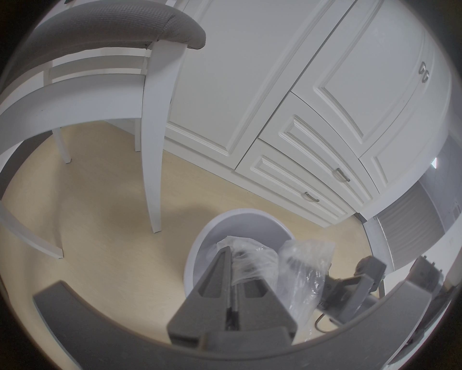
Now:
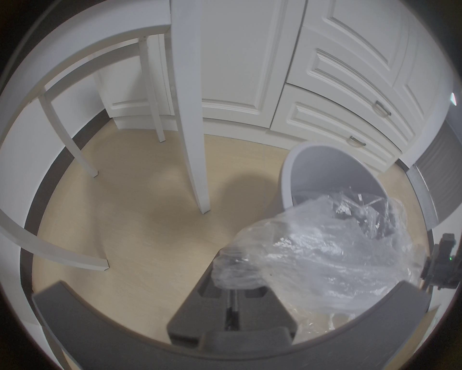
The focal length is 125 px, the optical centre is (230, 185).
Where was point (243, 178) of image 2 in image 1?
[197, 209]
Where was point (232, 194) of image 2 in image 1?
[184, 221]
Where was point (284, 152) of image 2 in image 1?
[243, 192]
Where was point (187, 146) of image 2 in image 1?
[146, 191]
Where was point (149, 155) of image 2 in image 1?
[121, 162]
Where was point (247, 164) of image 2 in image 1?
[205, 196]
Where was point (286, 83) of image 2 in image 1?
[257, 138]
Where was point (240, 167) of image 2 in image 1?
[198, 198]
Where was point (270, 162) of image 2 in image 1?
[226, 200]
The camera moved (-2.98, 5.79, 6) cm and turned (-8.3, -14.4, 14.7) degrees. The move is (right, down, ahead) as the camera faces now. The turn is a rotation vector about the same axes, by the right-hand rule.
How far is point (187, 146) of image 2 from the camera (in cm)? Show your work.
In image 1: (146, 191)
Lens distortion: too large to triangulate
Depth by eye ≈ 14.5 cm
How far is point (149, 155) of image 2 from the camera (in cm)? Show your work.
In image 1: (121, 162)
Lens distortion: too large to triangulate
Depth by eye ≈ 42.5 cm
